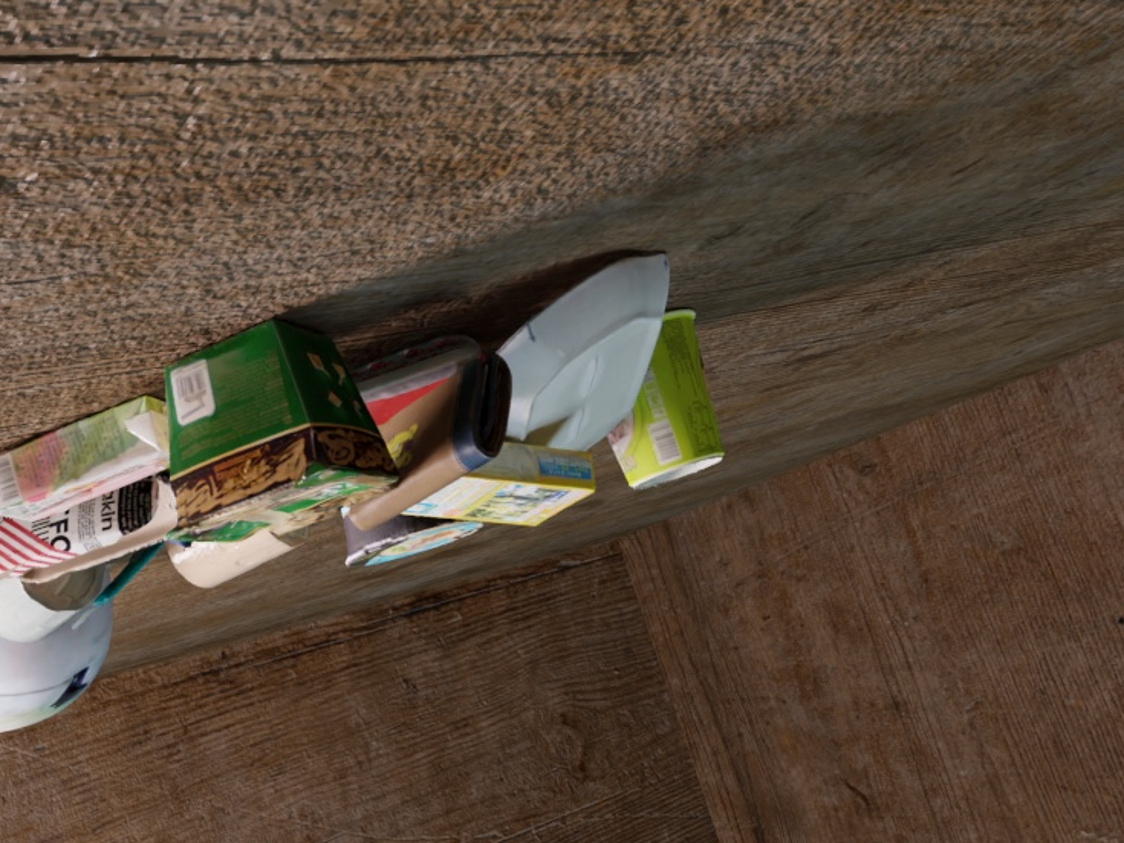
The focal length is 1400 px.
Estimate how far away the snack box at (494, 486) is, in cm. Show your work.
Edges: (404, 513), (591, 458)
Real span ≈ 13.7 cm
Span in pixels = √((591 − 404)² + (513 − 458)²) = 195 px
Distance = focal length × real span / span in pixels = 1400 × 13.7 / 195 = 98.4 cm
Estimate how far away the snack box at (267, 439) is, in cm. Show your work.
Edges: (169, 479), (379, 430)
Real span ≈ 12.8 cm
Span in pixels = √((379 − 169)² + (479 − 430)²) = 216 px
Distance = focal length × real span / span in pixels = 1400 × 12.8 / 216 = 83.0 cm
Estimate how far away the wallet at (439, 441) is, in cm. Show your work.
Edges: (345, 518), (511, 400)
Real span ≈ 12.7 cm
Span in pixels = √((511 − 345)² + (518 − 400)²) = 204 px
Distance = focal length × real span / span in pixels = 1400 × 12.7 / 204 = 87.2 cm
